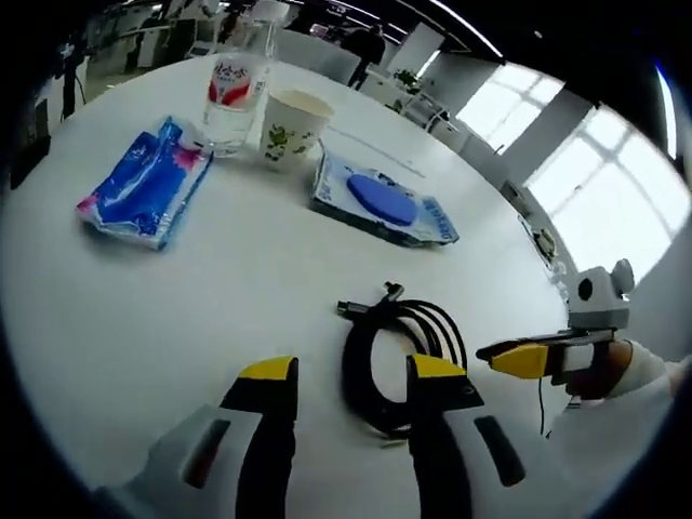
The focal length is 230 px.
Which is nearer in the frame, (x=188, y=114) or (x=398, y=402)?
(x=398, y=402)

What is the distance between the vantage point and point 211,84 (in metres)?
0.13

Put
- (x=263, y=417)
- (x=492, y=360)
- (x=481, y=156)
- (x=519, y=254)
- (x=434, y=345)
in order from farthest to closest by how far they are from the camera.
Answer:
(x=481, y=156), (x=519, y=254), (x=434, y=345), (x=492, y=360), (x=263, y=417)

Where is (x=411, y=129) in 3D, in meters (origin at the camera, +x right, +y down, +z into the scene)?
(0.221, -0.485, 0.748)

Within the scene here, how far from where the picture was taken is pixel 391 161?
1.369 feet

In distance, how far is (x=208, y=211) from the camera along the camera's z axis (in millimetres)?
162

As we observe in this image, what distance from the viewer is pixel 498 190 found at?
4.415 feet

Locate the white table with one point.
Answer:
(130, 313)

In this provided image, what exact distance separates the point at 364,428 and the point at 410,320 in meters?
0.11

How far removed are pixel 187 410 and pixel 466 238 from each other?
0.46m

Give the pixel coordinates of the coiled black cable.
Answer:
[398, 357]

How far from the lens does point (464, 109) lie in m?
3.36

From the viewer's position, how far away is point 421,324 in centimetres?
19.3

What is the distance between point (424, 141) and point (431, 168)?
0.882ft

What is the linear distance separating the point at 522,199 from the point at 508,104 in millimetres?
2102

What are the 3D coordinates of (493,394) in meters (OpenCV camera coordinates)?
(0.175, 0.170, 0.206)

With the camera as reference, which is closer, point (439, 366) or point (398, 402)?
point (439, 366)

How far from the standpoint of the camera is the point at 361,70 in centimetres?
213.8

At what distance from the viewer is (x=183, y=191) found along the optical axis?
0.15 meters
